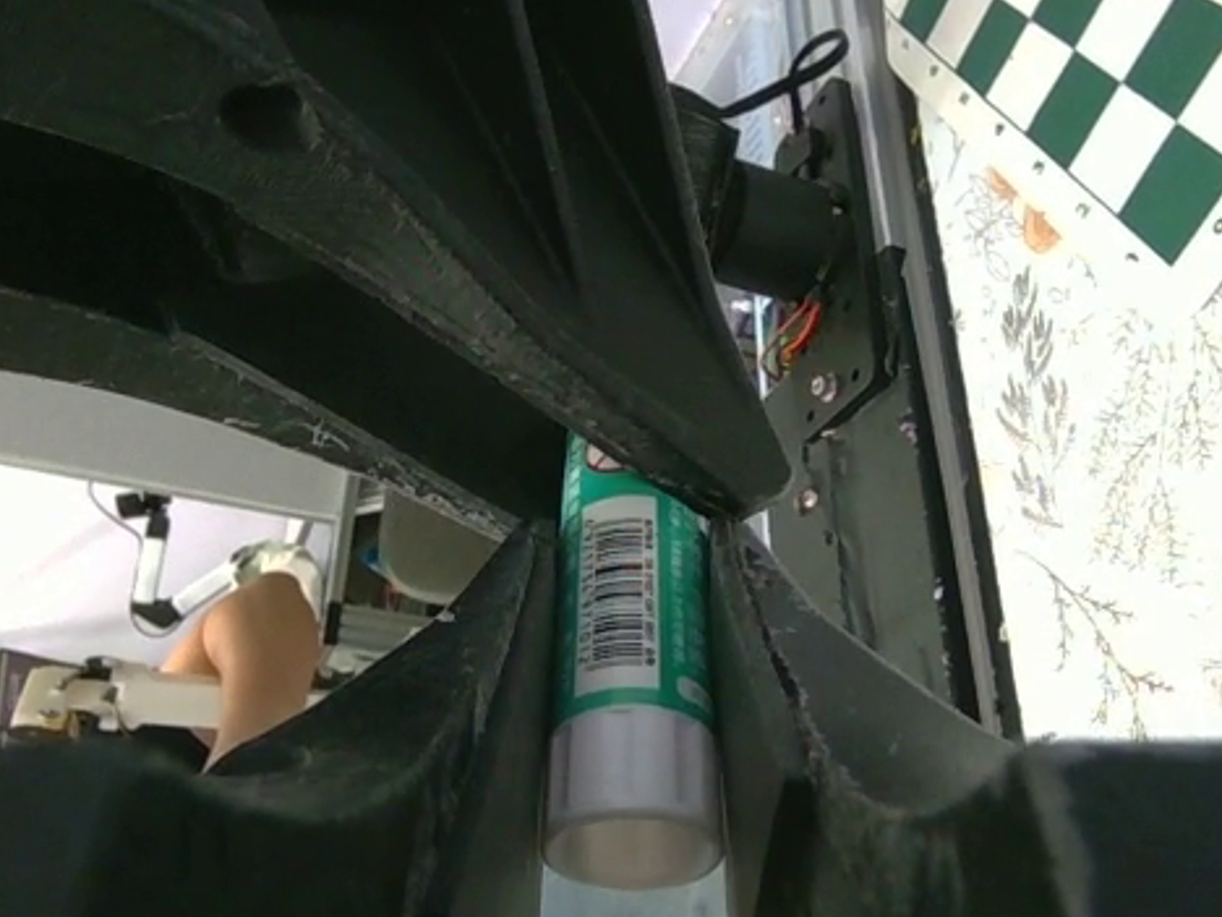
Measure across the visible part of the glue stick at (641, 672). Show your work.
Real size ≈ 4.8 cm
Opposite edges: (631, 888), (651, 486)
Size in the image = sqrt((651 - 631)^2 + (888 - 486)^2) = 402 px
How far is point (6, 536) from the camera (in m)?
2.99
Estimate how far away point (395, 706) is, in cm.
8.3
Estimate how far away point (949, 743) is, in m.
0.07
